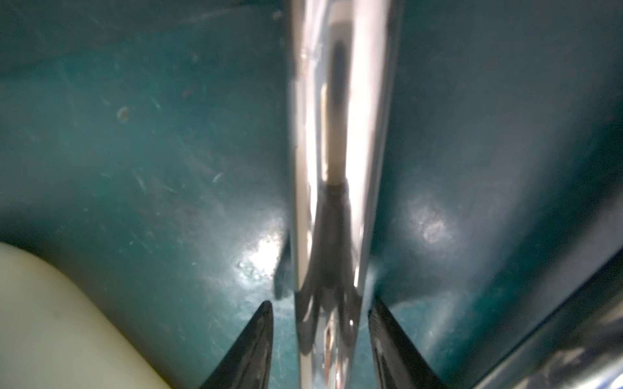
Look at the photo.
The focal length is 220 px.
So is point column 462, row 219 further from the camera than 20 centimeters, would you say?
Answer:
no
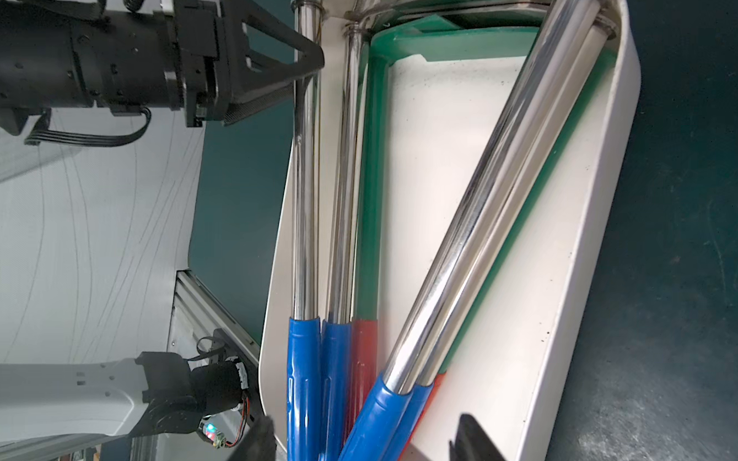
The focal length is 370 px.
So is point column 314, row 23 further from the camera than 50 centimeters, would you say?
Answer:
no
